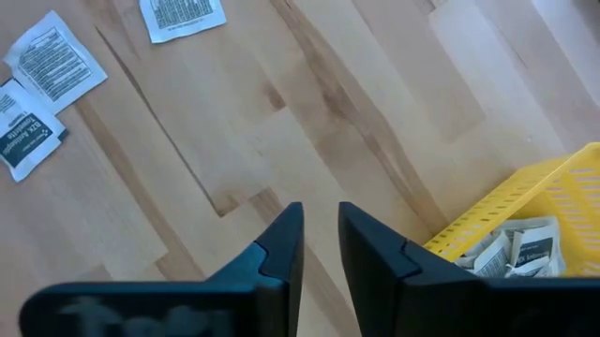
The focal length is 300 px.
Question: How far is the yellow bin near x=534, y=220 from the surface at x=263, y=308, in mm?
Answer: 270

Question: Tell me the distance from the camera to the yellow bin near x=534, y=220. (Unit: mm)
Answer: 230

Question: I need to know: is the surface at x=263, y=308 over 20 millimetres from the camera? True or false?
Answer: True

